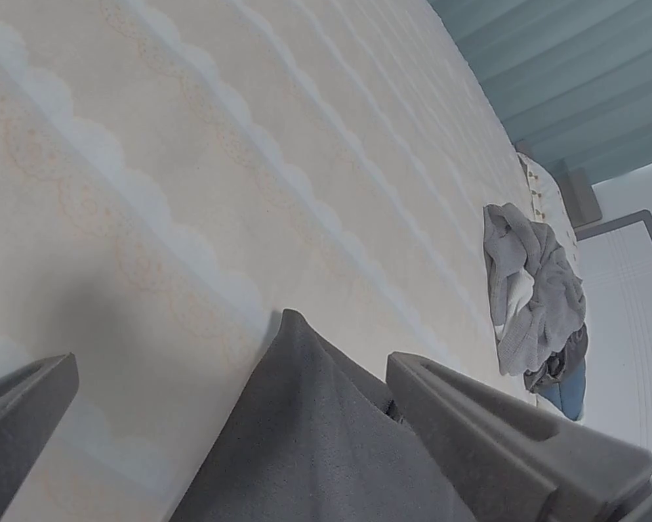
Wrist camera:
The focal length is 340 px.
Operator: Depth difference? the surface at column 482, row 219 vs. the surface at column 434, row 344. In inches, please.
Robot: 8.1
Operator: I'm wondering how far the surface at column 506, row 349 is from the surface at column 225, row 213. In inches, please.
Robot: 16.3
Operator: I want to know how far the surface at column 210, row 61 is from the camera. In inches, please.
Robot: 6.0
Operator: Tell me which of the surface at column 225, row 213 and the surface at column 372, row 321 sits nearer to the lens.
Robot: surface at column 225, row 213
